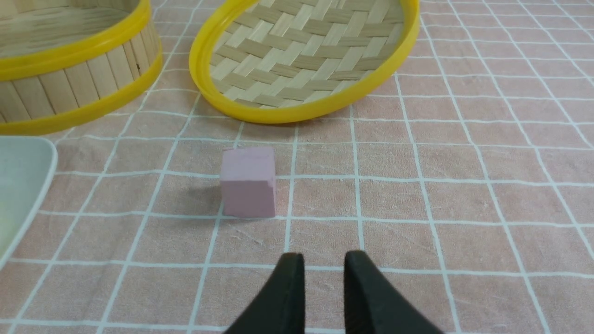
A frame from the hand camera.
The pink cube @ (248, 177) is approximately 34 mm in width.
From where the picture was taken, the pink cube @ (248, 177) is about 265 mm away.
